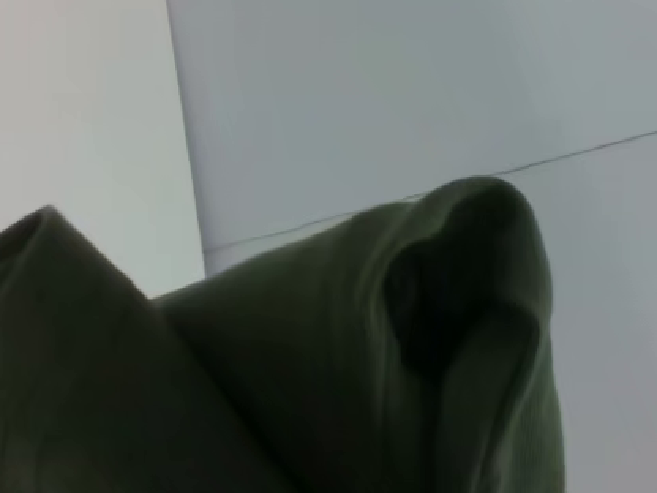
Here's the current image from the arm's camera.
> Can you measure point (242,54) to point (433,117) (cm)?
21.9 centimetres.
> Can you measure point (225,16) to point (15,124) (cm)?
56.1 centimetres.
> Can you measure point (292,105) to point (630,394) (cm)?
42.1 centimetres.
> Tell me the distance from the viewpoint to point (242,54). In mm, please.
1002 millimetres.
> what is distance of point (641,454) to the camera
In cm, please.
75.7 centimetres.
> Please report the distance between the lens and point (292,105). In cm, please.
96.3 centimetres.
